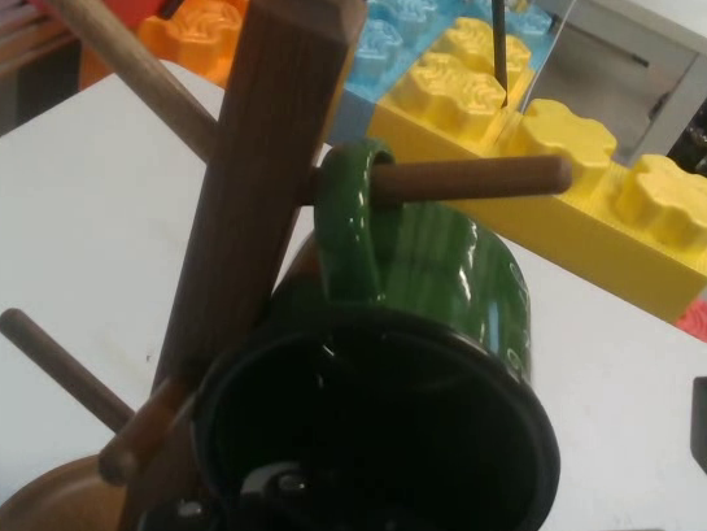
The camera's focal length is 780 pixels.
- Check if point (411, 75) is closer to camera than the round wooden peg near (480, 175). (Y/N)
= N
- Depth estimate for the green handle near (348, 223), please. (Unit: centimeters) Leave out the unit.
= 15.6
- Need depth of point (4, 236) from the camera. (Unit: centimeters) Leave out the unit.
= 50.2
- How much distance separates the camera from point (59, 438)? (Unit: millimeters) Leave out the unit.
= 414
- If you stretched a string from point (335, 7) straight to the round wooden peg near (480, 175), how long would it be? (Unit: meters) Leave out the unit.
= 0.042
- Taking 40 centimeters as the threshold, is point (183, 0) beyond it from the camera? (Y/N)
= Y
